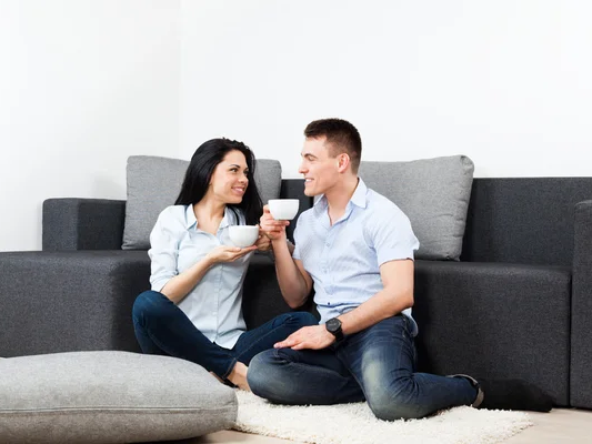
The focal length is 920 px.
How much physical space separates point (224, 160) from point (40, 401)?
130 centimetres

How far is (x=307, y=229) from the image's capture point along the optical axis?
315 centimetres

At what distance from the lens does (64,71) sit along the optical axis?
4.50 metres

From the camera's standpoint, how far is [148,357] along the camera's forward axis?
8.38ft

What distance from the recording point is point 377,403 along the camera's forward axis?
105 inches

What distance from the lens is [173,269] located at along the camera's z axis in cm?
322

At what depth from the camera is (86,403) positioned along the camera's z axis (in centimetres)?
228

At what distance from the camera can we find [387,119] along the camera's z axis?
437 cm

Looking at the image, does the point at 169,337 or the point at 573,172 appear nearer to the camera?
the point at 169,337

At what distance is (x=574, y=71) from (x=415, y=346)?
56.1 inches

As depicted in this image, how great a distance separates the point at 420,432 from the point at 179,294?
1.03m

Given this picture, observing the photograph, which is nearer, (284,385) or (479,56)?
(284,385)

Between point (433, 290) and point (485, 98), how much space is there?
1.21m

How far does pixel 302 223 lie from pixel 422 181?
741mm

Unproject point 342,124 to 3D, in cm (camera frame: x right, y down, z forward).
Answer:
(16, -33, 308)

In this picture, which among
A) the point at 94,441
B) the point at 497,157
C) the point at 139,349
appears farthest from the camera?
the point at 497,157

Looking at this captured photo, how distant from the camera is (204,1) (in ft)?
16.7

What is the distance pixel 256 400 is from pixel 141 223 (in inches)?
55.6

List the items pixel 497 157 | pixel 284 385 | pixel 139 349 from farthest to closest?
pixel 497 157, pixel 139 349, pixel 284 385

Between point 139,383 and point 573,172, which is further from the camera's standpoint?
point 573,172

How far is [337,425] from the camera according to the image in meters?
2.57

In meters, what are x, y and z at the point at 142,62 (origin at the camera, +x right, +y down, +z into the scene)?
(-0.83, -0.86, 4.95)

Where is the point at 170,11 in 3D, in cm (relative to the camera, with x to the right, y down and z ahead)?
(-70, -118, 514)
